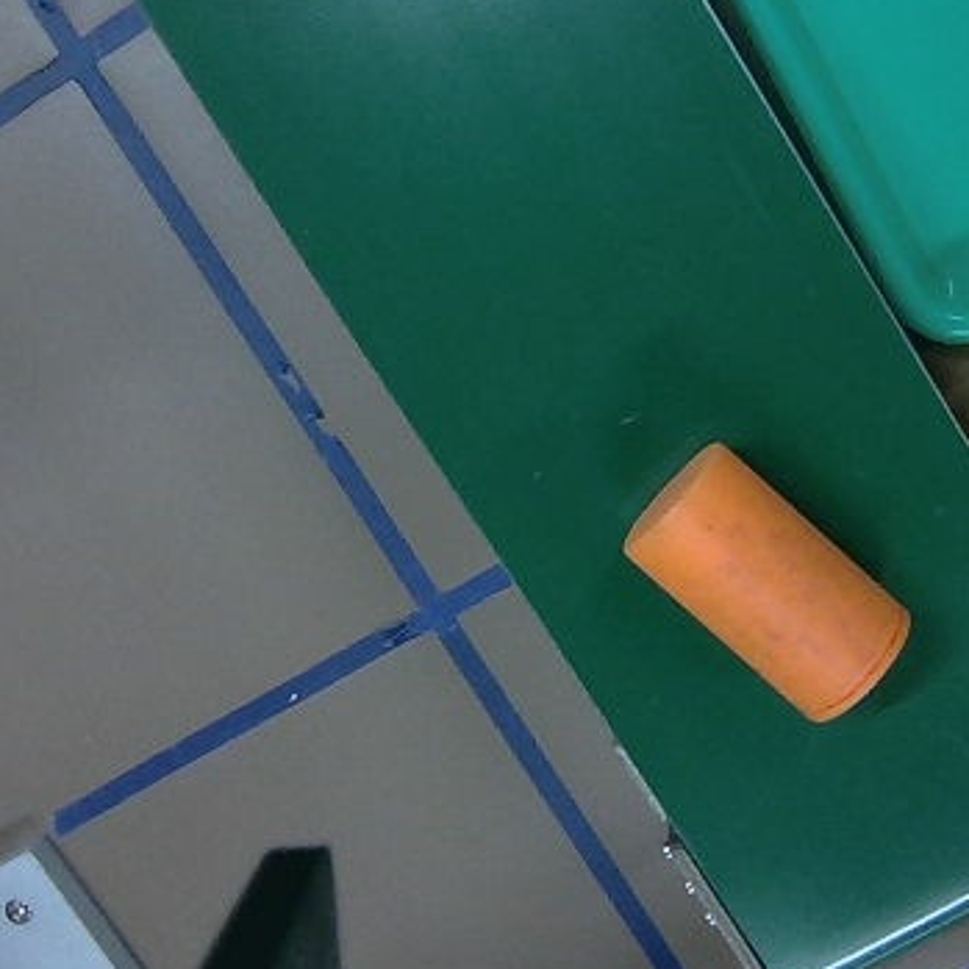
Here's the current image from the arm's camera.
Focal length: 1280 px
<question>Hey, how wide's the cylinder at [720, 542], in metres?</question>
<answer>0.046 metres</answer>
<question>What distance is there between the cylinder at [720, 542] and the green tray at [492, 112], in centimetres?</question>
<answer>15.2 centimetres</answer>
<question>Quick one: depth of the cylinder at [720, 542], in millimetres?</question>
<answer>396 millimetres</answer>
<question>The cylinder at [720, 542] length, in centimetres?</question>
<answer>8.8 centimetres</answer>
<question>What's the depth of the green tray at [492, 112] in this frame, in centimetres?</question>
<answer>40.1 centimetres</answer>
